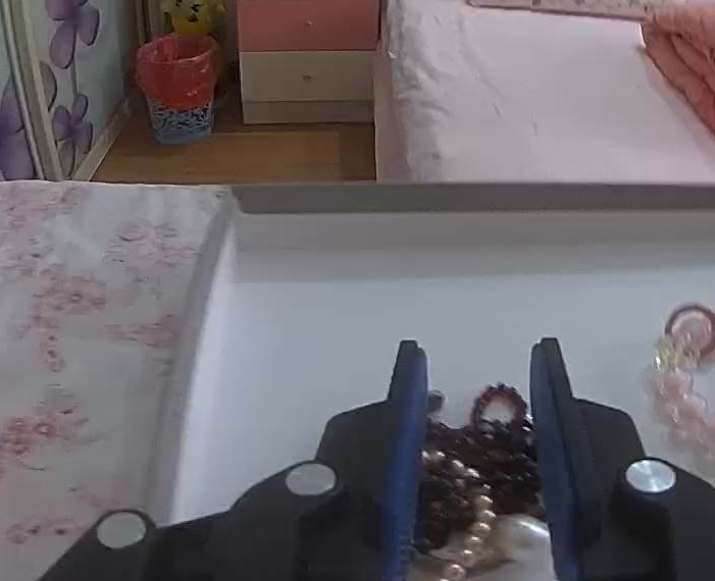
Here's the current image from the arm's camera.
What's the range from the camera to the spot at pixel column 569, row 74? 47.3 in from the camera.
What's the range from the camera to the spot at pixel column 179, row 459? 6.8 in from the camera.
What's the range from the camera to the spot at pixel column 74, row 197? 12.6 in from the camera.
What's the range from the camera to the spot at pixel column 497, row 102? 43.2 in from the camera.
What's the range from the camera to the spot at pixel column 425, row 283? 10.4 in from the camera.
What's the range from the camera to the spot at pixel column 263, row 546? 2.7 in from the camera.
